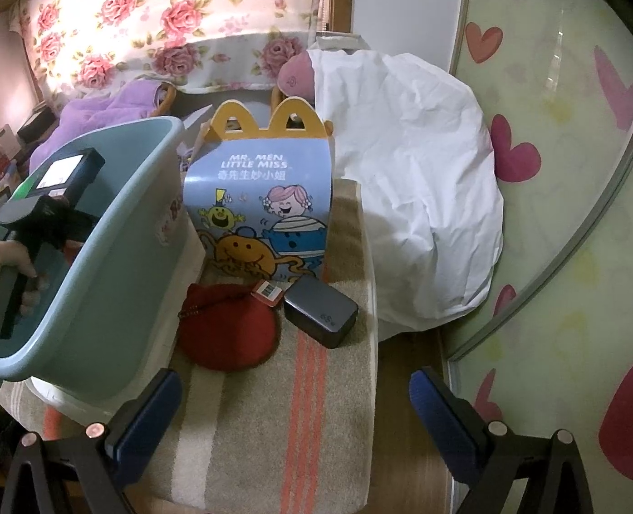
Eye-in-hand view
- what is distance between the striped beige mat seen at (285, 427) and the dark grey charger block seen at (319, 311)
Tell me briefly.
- They're about 4.4 inches apart.
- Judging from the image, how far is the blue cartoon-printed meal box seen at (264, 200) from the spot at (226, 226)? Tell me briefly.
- They're about 1.9 inches apart.
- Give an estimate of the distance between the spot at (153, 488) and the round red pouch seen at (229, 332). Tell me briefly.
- Roughly 7.2 inches in a straight line.
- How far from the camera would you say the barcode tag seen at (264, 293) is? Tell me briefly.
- 11.5 inches or so.
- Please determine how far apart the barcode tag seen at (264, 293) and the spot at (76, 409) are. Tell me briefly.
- ~10.3 inches
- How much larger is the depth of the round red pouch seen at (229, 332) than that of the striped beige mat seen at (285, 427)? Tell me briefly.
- Close to 1.6 inches.
